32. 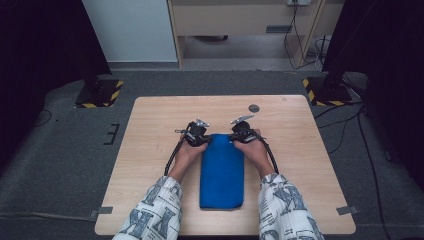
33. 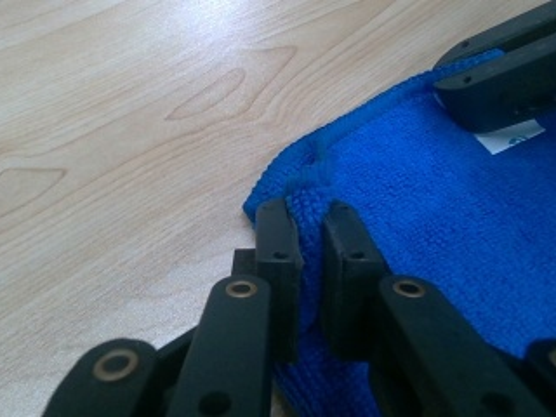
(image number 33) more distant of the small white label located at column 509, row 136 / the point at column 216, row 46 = point at column 216, row 46
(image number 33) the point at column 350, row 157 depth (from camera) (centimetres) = 12
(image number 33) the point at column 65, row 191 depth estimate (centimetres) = 12
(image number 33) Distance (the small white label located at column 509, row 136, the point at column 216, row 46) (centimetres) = 11
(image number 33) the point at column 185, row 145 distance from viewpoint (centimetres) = 13
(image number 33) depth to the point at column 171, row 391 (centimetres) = 6
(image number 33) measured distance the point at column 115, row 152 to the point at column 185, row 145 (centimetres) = 2
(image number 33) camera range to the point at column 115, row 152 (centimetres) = 12
